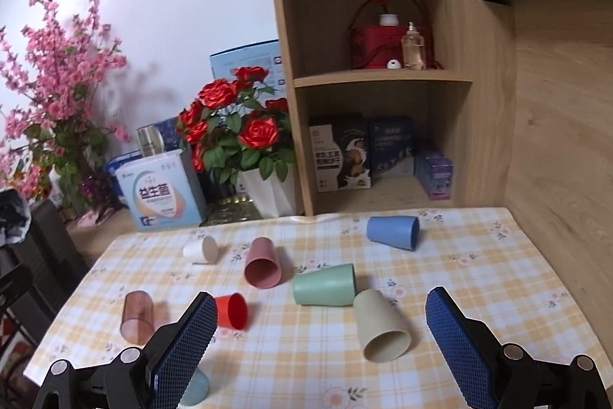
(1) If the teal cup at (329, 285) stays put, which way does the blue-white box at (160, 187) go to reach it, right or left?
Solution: right
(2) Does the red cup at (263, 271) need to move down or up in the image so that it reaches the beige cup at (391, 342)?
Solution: down
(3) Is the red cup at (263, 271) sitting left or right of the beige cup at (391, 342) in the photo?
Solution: left
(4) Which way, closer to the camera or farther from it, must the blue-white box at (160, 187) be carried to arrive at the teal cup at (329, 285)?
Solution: closer
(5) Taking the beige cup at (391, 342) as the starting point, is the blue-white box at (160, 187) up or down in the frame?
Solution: up
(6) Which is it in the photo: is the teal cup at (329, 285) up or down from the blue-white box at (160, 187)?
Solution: down
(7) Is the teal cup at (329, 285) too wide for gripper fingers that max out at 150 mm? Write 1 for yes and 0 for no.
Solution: 0
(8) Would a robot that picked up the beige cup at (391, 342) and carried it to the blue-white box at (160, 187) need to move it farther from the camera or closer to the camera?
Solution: farther
